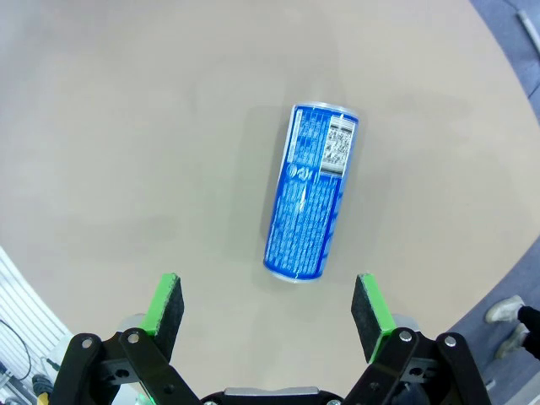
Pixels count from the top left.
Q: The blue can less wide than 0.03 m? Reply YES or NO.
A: NO
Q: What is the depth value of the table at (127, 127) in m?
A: 0.255 m
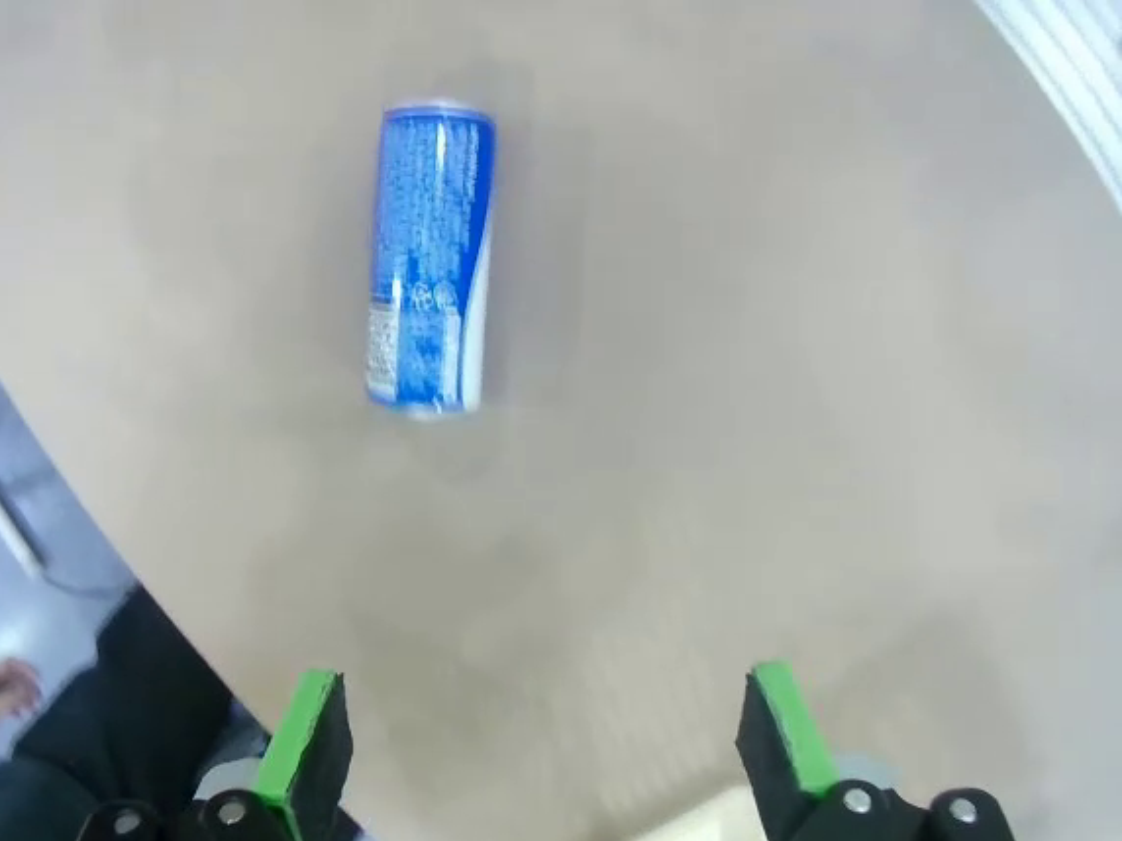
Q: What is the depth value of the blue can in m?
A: 0.290 m
